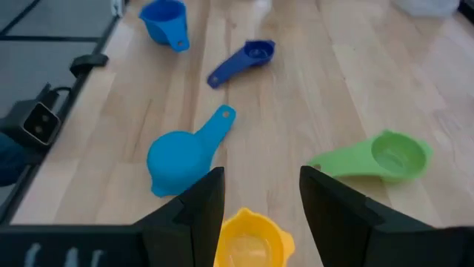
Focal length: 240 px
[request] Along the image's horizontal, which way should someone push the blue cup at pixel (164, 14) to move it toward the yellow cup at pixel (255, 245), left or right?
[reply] right
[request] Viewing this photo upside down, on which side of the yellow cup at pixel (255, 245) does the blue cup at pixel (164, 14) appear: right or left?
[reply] right
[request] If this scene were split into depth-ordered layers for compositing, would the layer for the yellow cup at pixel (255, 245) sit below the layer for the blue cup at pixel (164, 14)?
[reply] no
